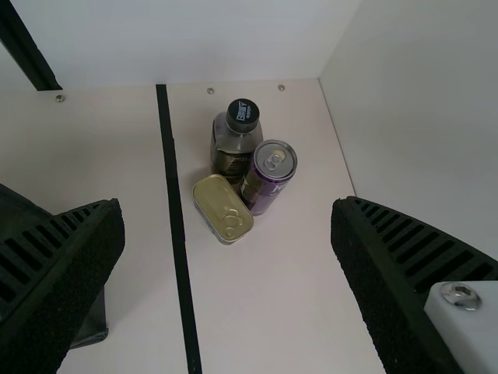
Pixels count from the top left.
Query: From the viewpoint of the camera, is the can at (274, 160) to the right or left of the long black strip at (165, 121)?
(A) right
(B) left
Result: A
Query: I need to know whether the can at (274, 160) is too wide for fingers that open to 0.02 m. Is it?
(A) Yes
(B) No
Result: A
